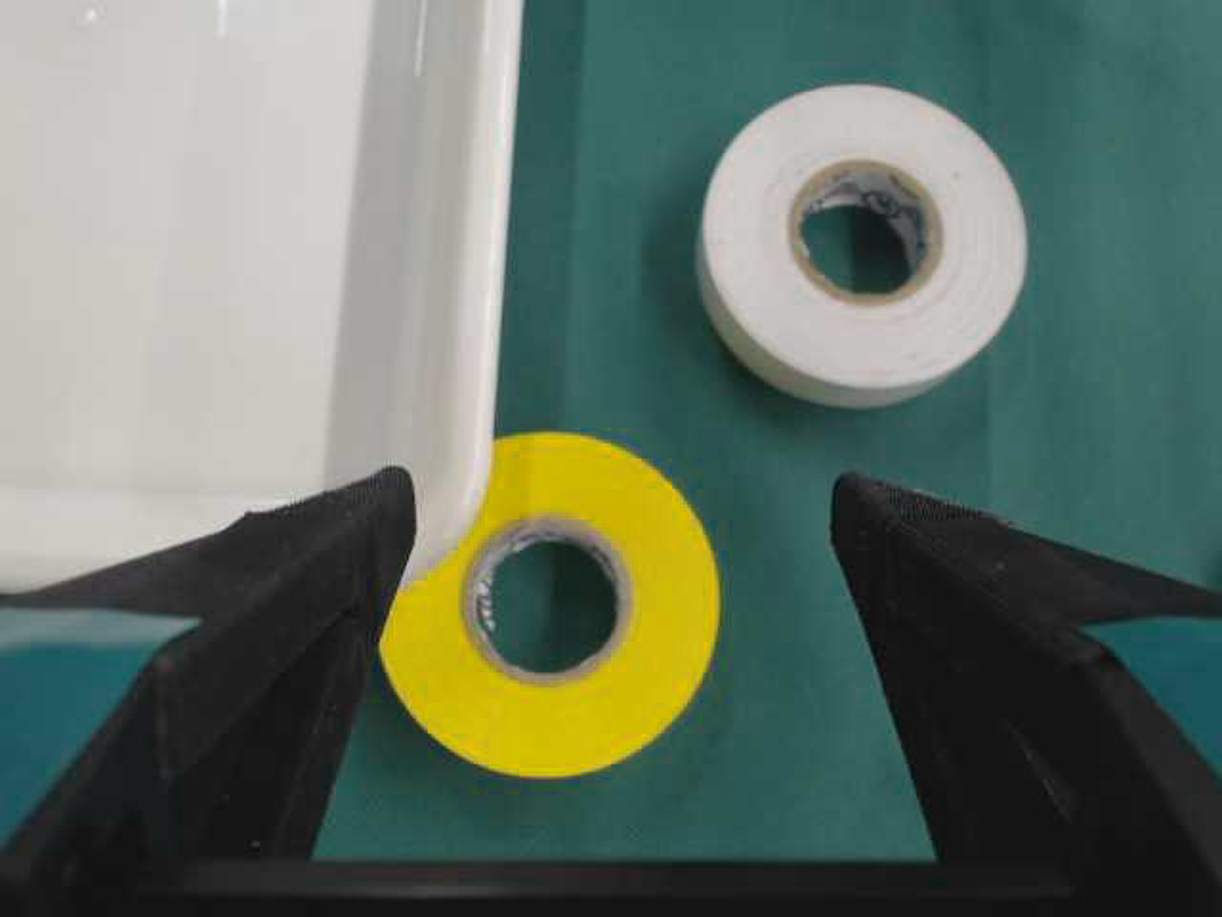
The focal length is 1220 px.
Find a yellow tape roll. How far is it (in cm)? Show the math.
Location: (562, 486)
Endpoints: (470, 762), (656, 473)
Apparent span = √((656 - 470)² + (762 - 473)²) = 344 px
Actual span ≈ 7.3 cm
Depth = focal length × actual span / apparent span = 1220 × 7.3 / 344 = 25.9 cm
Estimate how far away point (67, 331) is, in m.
0.286
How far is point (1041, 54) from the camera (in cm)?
31.7
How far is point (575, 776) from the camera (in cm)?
27.0
